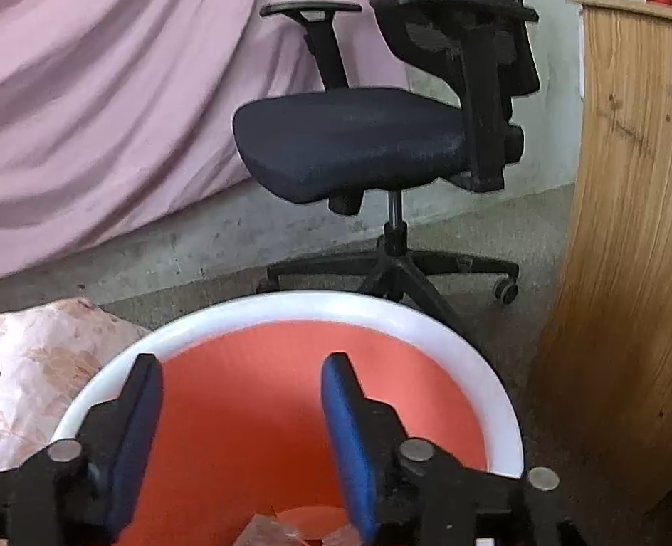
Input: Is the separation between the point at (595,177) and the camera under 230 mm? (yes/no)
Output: No.
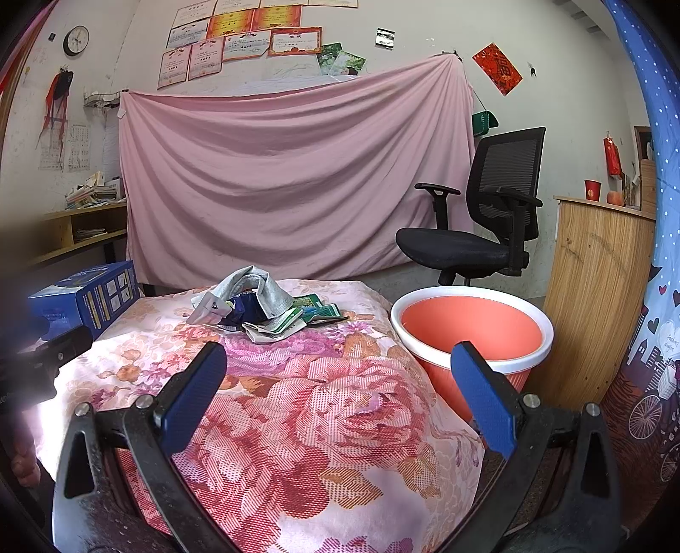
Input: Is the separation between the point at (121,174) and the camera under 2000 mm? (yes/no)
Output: Yes.
